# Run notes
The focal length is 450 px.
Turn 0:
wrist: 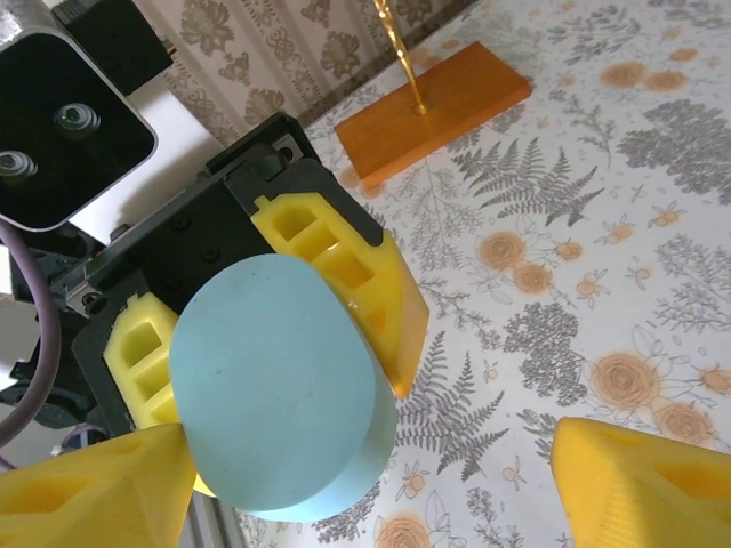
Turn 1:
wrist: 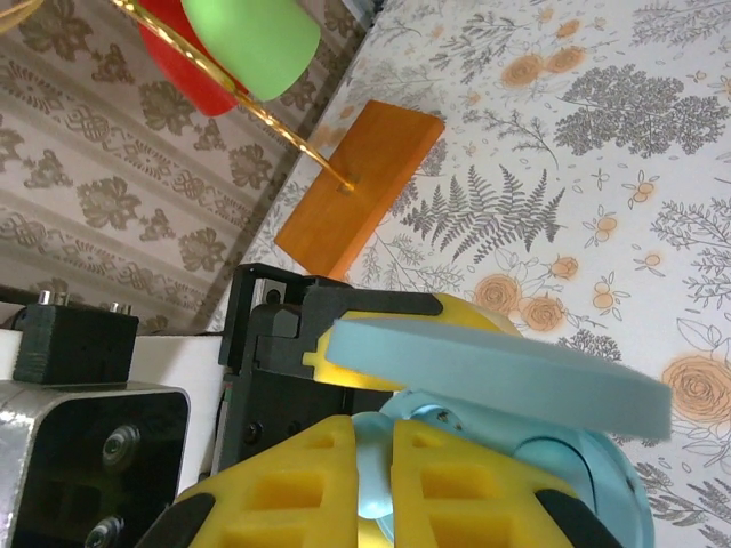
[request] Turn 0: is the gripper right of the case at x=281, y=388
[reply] yes
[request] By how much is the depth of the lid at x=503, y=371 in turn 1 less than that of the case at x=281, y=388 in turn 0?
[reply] 2.1 centimeters
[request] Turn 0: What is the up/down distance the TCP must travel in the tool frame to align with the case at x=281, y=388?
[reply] 1.4 centimeters up
